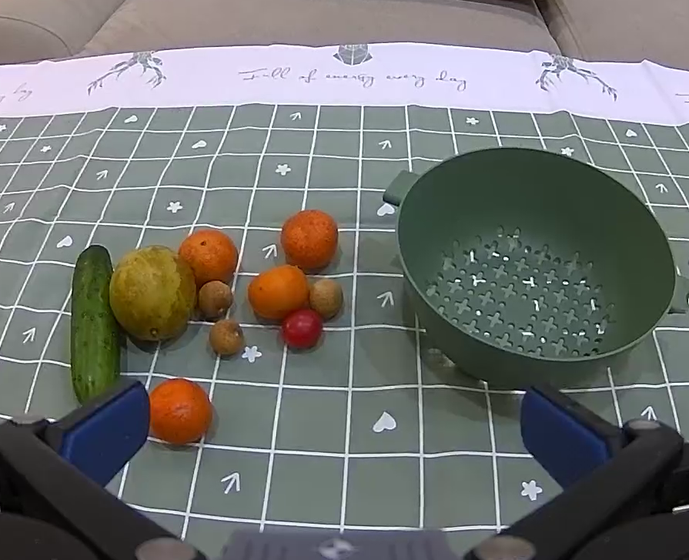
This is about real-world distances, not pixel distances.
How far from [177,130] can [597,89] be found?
0.505 metres

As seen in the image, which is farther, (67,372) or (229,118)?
(229,118)

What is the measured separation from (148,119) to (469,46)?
1.375 feet

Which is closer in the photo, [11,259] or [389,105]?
[11,259]

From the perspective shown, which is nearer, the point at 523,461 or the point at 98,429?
the point at 98,429

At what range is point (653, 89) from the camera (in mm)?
649

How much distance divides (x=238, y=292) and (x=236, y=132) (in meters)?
0.214

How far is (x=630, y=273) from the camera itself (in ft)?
1.301

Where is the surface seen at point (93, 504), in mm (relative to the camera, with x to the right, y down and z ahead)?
(-32, 29, 66)

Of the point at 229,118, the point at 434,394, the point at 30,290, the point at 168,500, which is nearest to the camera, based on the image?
the point at 168,500

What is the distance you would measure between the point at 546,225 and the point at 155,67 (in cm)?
53.1

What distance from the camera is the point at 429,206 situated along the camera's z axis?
0.425 m

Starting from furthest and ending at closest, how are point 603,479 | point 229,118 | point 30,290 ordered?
point 229,118
point 30,290
point 603,479

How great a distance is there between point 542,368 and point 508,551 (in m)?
0.274

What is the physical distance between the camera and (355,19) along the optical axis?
0.753 metres

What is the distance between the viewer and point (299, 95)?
24.89 inches

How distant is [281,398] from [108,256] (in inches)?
7.43

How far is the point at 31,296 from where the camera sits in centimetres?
44.2

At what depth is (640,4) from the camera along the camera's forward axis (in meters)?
0.809

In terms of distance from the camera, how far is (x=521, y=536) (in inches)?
2.46

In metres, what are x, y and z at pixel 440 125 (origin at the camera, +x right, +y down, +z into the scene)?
(0.101, -0.160, 0.586)

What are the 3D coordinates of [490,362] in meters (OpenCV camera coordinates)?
(0.086, 0.049, 0.331)

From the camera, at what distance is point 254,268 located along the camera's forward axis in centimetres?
46.3
